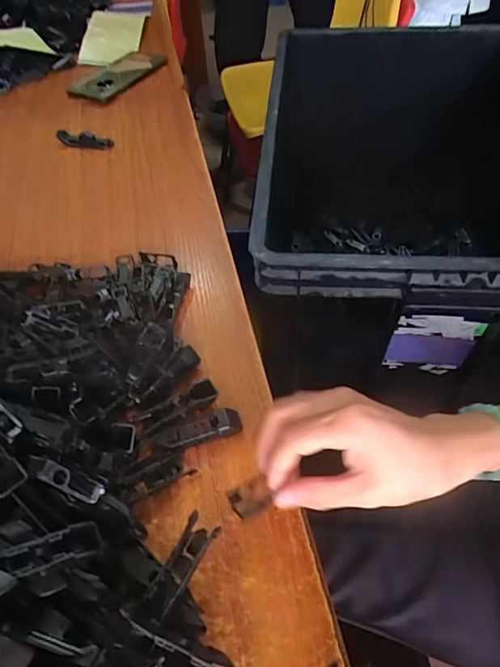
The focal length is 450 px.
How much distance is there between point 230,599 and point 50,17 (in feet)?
3.096

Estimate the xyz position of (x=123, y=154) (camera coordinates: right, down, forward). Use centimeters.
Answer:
(-16.3, -23.1, 58.3)

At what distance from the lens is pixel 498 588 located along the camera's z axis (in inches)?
14.20

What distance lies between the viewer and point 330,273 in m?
0.442

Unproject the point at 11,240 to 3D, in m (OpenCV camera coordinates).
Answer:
(-0.260, -0.102, 0.494)

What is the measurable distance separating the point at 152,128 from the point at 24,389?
1.463ft

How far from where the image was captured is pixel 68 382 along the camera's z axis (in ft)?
1.003

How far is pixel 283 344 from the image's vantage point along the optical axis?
0.546 meters

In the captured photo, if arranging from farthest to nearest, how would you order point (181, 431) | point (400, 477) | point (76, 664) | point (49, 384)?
point (181, 431), point (49, 384), point (400, 477), point (76, 664)

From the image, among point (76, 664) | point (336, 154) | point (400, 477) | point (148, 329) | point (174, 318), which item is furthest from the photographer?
point (336, 154)

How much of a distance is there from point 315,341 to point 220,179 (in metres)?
1.050

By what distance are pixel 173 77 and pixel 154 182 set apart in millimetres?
283

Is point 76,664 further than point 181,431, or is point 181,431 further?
point 181,431

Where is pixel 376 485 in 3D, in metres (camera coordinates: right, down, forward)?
(0.073, 0.087, 0.260)

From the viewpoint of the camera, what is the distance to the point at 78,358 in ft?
1.097

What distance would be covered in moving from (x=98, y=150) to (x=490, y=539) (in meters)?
0.607

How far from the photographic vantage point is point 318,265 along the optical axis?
1.423 ft

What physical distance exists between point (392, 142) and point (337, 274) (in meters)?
0.723

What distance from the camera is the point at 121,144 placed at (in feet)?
1.951

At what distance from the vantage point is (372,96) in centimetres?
89.9

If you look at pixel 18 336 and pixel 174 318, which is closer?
pixel 18 336

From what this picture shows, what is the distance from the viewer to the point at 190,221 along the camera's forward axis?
19.79 inches

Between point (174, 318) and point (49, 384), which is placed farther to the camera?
point (174, 318)
